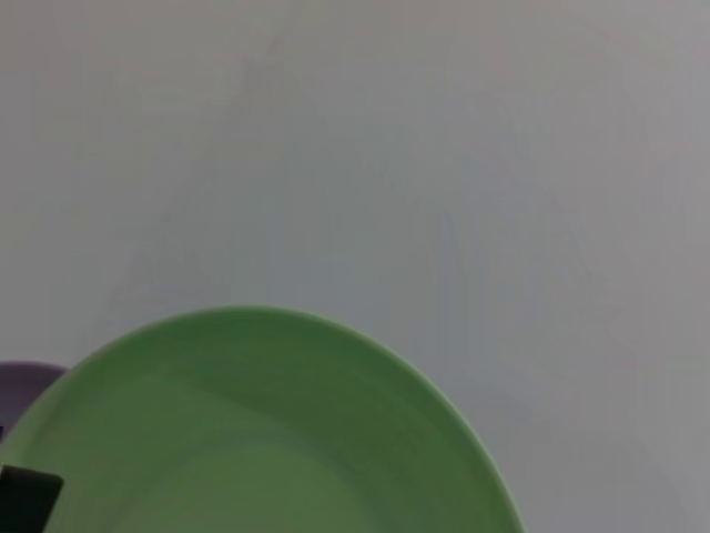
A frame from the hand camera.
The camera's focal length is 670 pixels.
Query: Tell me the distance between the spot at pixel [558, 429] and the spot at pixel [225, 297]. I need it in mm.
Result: Approximately 280 millimetres.
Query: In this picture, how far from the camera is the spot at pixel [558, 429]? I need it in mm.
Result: Estimated at 506 millimetres.
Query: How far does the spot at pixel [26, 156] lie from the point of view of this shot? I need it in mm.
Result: I'd say 567 millimetres.
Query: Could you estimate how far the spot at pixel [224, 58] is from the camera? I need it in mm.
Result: The camera is 594 millimetres from the spot at pixel [224, 58].
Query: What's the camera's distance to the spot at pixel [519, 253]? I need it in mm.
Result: I'd say 548 millimetres.
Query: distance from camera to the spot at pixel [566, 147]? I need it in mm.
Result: 568 millimetres, roughly.
